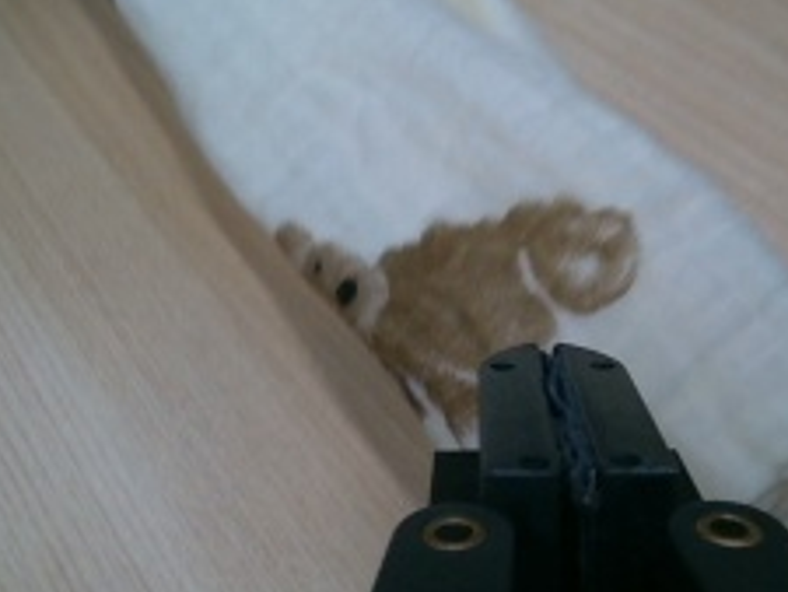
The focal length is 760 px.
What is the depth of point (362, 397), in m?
0.149
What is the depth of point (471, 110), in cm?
14.7
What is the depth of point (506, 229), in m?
0.127
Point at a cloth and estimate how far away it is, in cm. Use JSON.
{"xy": [394, 117], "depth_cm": 15.5}
